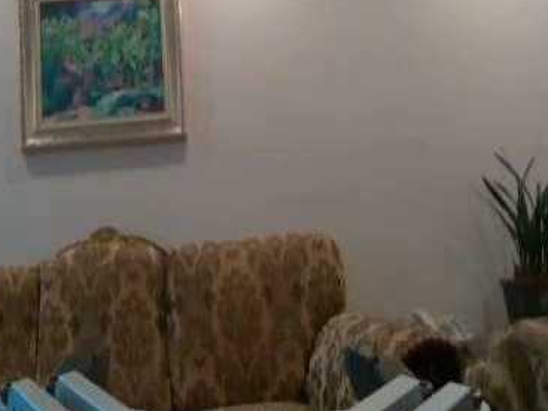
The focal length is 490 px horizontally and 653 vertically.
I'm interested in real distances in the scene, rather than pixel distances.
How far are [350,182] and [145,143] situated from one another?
101.9cm

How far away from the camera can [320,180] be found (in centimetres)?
244.0

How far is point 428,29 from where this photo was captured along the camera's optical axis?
8.711 ft

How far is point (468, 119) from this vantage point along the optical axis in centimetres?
264.6

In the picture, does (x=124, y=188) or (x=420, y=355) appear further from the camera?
(x=124, y=188)

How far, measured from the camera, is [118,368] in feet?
5.991

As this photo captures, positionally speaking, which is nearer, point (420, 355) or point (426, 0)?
point (420, 355)

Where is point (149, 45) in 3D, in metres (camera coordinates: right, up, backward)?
(-0.611, 0.592, -2.310)

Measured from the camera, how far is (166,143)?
230.4 centimetres

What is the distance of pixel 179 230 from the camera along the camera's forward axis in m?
2.272

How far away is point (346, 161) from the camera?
8.132ft

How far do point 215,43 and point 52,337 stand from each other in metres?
1.294

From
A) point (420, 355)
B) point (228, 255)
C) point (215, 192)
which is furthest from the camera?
point (215, 192)

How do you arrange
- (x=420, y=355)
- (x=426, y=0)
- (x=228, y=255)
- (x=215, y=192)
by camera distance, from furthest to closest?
(x=426, y=0)
(x=215, y=192)
(x=228, y=255)
(x=420, y=355)

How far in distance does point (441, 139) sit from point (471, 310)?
65.2 centimetres

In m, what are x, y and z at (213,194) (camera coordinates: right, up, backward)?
(-0.296, 0.042, -2.326)

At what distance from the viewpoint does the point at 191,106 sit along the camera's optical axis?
234.3cm

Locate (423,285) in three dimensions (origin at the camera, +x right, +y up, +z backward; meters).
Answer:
(0.715, -0.290, -2.501)

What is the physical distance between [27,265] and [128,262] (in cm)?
43.0

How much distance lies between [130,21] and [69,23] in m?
0.297

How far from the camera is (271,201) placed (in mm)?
2379

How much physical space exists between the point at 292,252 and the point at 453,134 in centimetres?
108.0

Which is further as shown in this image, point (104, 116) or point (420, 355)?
point (104, 116)
